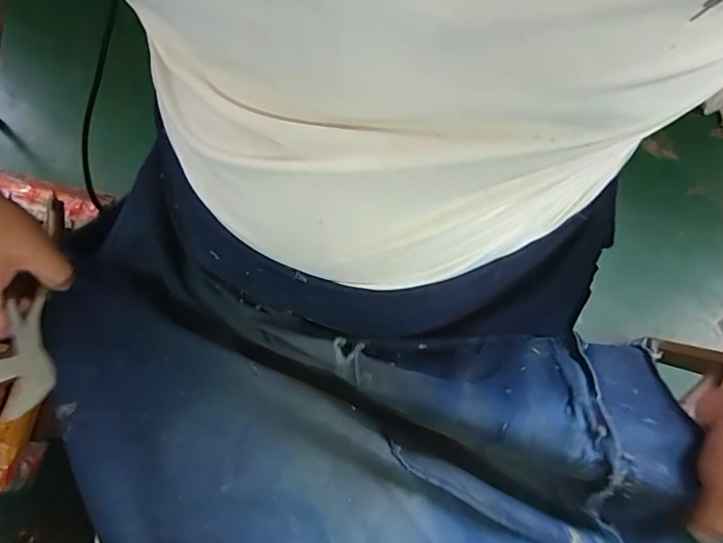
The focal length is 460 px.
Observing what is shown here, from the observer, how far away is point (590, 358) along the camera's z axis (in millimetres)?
393

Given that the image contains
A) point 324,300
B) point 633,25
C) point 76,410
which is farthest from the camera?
point 76,410

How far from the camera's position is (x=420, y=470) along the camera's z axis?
1.211ft

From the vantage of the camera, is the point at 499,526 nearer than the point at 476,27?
No

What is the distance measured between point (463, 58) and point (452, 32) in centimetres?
1.1

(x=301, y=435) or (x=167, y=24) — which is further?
(x=301, y=435)

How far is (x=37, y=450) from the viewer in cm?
50.3

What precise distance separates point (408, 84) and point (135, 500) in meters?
0.375

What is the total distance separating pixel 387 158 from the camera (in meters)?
0.234

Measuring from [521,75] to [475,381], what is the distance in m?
0.256

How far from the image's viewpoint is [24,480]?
0.488 meters

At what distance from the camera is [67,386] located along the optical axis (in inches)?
14.15

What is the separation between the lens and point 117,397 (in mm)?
363

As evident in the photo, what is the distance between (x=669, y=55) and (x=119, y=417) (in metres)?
0.413

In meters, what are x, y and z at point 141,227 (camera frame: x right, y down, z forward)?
(-0.204, -0.041, 0.407)

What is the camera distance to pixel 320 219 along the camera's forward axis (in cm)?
26.0

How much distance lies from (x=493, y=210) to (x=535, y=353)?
181mm

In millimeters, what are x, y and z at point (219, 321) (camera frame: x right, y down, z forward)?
(-127, 45, 393)

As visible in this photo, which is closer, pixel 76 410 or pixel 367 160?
pixel 367 160

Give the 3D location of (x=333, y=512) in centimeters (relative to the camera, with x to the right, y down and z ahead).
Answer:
(-2.4, 19.8, 36.9)

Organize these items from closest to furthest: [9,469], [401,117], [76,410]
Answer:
[401,117], [76,410], [9,469]

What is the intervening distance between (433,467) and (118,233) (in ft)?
1.153

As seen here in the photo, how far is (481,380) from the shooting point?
38.9cm
